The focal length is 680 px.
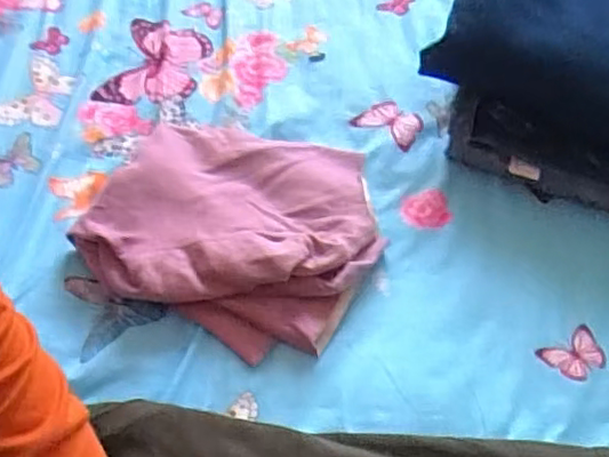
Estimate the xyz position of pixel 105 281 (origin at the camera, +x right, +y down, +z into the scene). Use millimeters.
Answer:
(-175, 47, 586)

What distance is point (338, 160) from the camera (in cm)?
70.4

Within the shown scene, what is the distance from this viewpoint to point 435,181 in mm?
707

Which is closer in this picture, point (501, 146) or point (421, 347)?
point (421, 347)

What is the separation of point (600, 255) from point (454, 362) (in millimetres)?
195

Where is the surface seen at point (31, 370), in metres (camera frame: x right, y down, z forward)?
(-0.148, 0.077, 0.357)

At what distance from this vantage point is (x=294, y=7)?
0.907 m

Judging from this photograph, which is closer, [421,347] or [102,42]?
[421,347]

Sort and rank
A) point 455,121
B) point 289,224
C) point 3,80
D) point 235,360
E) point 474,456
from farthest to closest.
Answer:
point 3,80
point 455,121
point 289,224
point 235,360
point 474,456

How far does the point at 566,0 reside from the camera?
0.698 meters

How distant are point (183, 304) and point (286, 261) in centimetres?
9.9

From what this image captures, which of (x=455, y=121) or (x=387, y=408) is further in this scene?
(x=455, y=121)

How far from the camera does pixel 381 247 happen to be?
64.1 centimetres

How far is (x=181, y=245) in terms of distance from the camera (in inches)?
23.18

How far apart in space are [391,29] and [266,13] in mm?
163

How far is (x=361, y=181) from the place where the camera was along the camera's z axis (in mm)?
684

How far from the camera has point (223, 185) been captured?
2.153 ft

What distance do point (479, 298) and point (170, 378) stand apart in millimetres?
276

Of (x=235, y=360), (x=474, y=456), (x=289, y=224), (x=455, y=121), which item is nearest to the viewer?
(x=474, y=456)

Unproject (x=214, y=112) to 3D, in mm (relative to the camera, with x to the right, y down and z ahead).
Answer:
(-102, -130, 760)

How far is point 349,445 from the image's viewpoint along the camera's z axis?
50.0 cm

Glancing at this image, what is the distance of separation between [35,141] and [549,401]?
22.08 inches

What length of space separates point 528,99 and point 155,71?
41.7cm
